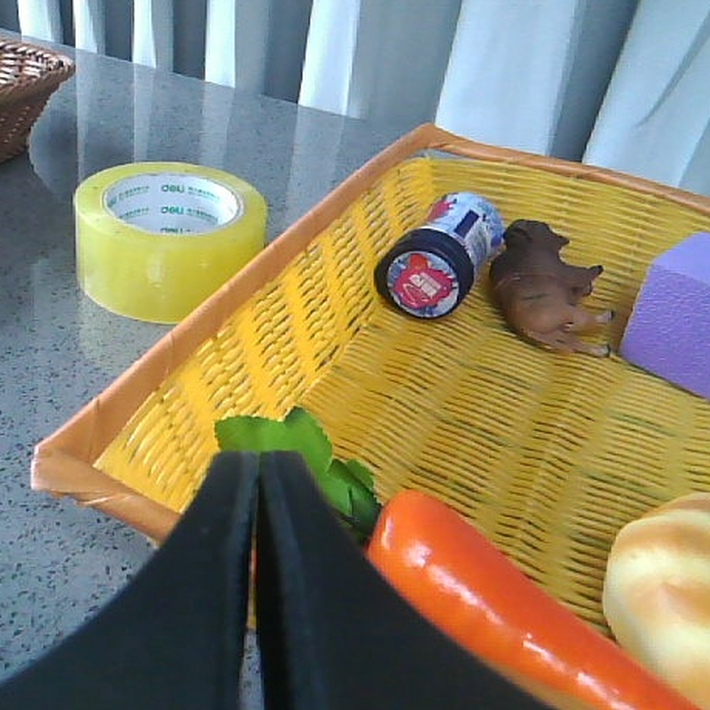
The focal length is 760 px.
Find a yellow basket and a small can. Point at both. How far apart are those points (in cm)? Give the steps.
Yellow basket: at (550, 446), depth: about 34.9 cm
Small can: at (426, 273), depth: about 40.0 cm
Difference in the image plane: about 9.4 cm
Depth difference = 40.0 - 34.9 = 5.1 cm
Distance = sqrt(difference in the image plane^2 + depth difference^2) = sqrt(9.4^2 + 5.1^2) = 10.7 cm
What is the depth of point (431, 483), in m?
0.324
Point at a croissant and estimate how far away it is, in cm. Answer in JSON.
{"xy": [681, 562], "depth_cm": 25.2}
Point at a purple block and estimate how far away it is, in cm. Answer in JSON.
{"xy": [690, 324], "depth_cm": 37.5}
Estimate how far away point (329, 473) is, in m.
0.265
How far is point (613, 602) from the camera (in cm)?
26.5
